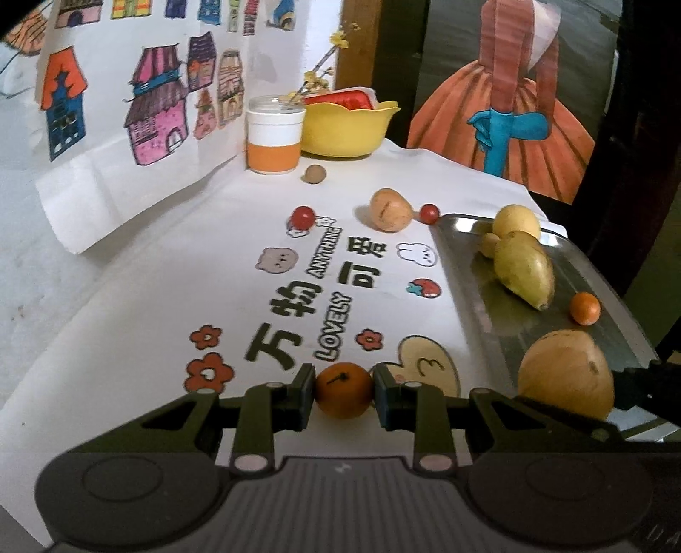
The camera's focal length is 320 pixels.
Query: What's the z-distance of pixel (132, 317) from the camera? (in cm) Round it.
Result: 19
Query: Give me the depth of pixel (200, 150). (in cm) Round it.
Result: 29
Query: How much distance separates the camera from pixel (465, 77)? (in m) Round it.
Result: 0.65
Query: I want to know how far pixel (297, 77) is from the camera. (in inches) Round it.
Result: 20
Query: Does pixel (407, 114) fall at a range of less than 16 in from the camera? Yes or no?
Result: no
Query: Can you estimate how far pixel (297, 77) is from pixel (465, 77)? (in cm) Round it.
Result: 47
